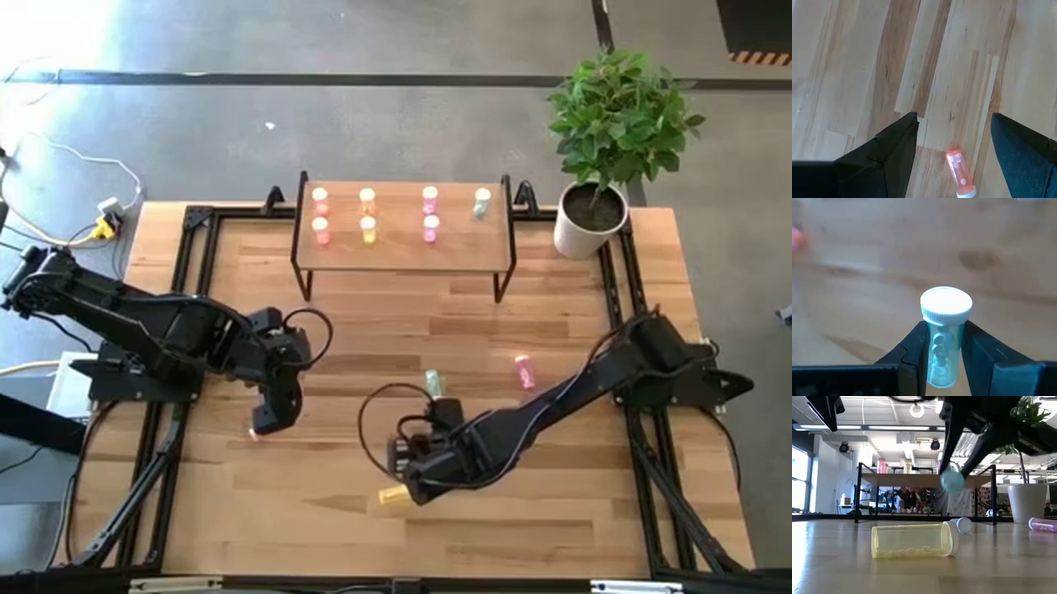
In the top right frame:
Q1. In the wrist camera image, what side-to-side and up-down translation aligns the tool tip with the red-orange bottle @ [960, 173]? Roughly is fine.
A1. Jog 0.02 m right and 0.16 m down.

Q2. How far in the gripper's pointing direction does the red-orange bottle @ [960, 173] lie beyond the fingertips? Roughly is fine.
A2. About 0.13 m, forward only.

